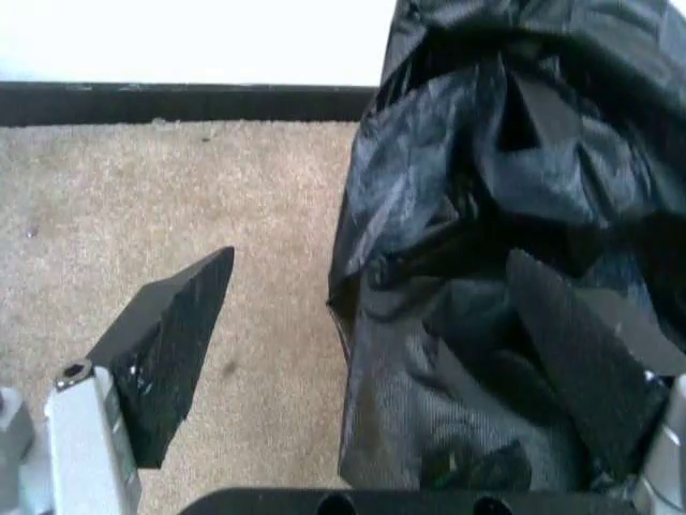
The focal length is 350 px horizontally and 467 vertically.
Which one is closer to the lens, point (208, 386) or point (239, 247), in this image?
Point (208, 386).
Which one is closer to the lens, point (255, 180) or point (118, 258), in this image?
Point (118, 258).
Which one is closer to the lens, point (239, 224) or point (323, 122), in this image?
Point (239, 224).
Compute the depth of point (674, 409) in camera coordinates. I need it in cm.
Approx. 7.0 cm.
Work out how far point (323, 122) is from point (674, 409). I need it in cm.
Approx. 56.9 cm.
Calculate the distance from point (239, 224) to point (255, 180). I need it in cm.
Approx. 6.3 cm.
